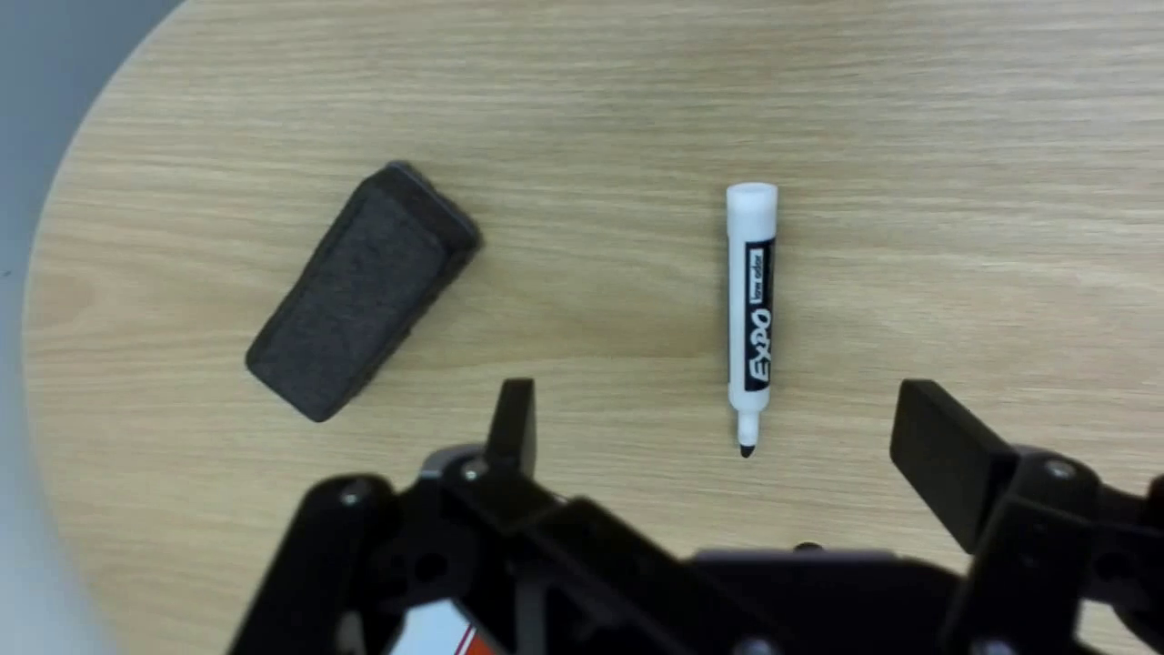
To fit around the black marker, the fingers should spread 17 millimetres.
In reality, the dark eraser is 52 millimetres wide.
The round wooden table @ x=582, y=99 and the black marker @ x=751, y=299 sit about 100 millimetres from each other.
